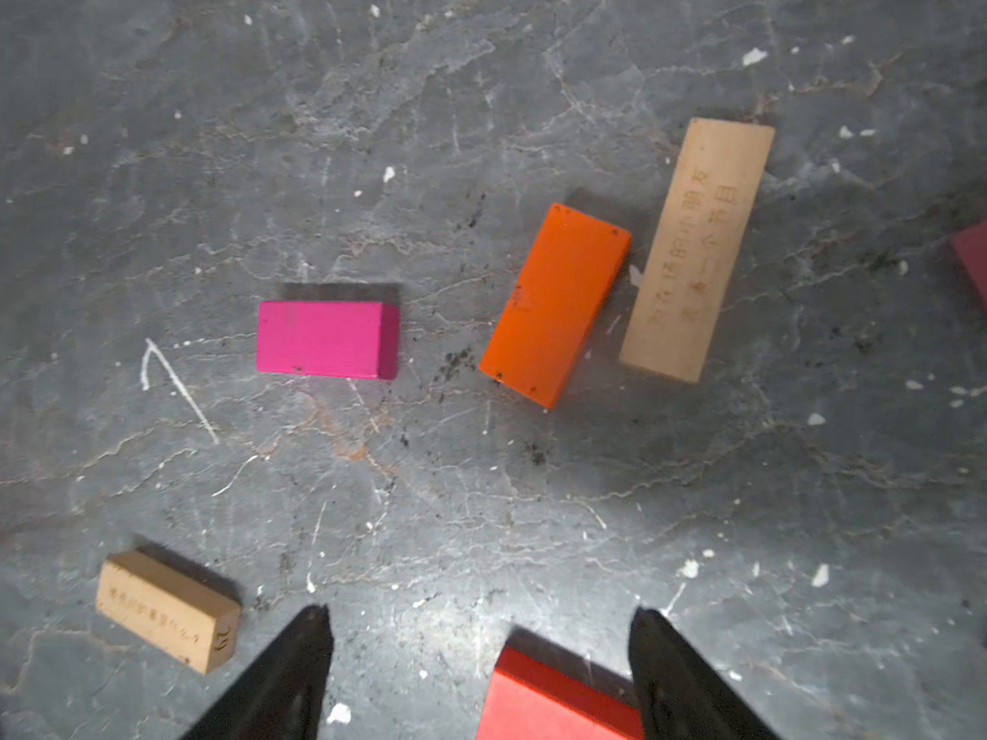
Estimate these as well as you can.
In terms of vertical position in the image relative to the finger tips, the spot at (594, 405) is further up.
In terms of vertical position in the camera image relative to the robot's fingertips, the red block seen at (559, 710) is further down.
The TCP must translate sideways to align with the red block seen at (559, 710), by 24 mm right.
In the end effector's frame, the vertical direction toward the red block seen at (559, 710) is down.
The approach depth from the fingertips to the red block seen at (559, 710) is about 21 mm.
